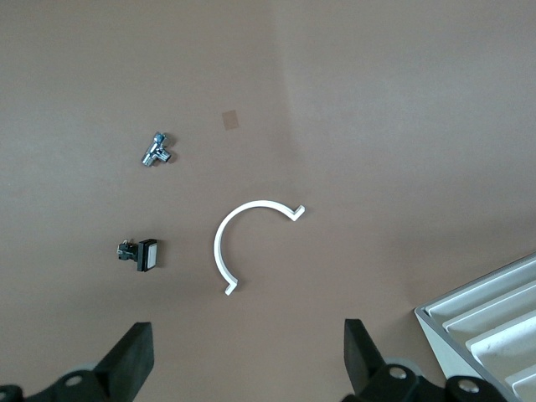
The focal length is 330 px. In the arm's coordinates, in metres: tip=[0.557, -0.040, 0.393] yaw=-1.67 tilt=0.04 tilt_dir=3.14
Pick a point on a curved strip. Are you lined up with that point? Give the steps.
Curved strip: pixel (255, 204)
Spot straight below the gripper: (264, 212)
Error right in the picture ≈ -0.013 m
Error up in the picture ≈ 0.014 m
Picture right, in the arm's axes = (cos(yaw), sin(yaw)) = (cos(-1.67), sin(-1.67)) = (-0.099, -0.995)
Picture up, in the arm's axes = (-sin(yaw), cos(yaw)) = (0.995, -0.099)
Move = error right × picture right + error up × picture up = -0.013 × (-0.099, -0.995) + 0.014 × (0.995, -0.099) = (0.015, 0.012) m
Goal = tip + move = (0.557, -0.040) + (0.015, 0.012) = (0.572, -0.028) m
Length of the move = √(0.015² + 0.012²) = 0.019 m
Lined up (within 0.02 m)? 0.019 < 0.02, so yes
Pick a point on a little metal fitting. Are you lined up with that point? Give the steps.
Little metal fitting: pixel (157, 148)
Spot straight below the gripper: (264, 212)
Error right in the picture ≈ -0.174 m
Error up in the picture ≈ 0.110 m
Picture right, in the arm's axes = (cos(yaw), sin(yaw)) = (cos(-1.67), sin(-1.67)) = (-0.099, -0.995)
Picture up, in the arm's axes = (-sin(yaw), cos(yaw)) = (0.995, -0.099)
Move = error right × picture right + error up × picture up = -0.174 × (-0.099, -0.995) + 0.110 × (0.995, -0.099) = (0.127, 0.162) m
Goal = tip + move = (0.557, -0.040) + (0.127, 0.162) = (0.684, 0.122) m
Length of the move = √(0.127² + 0.162²) = 0.206 m
Lined up (within 0.02 m)? 0.206 ≥ 0.02, so no
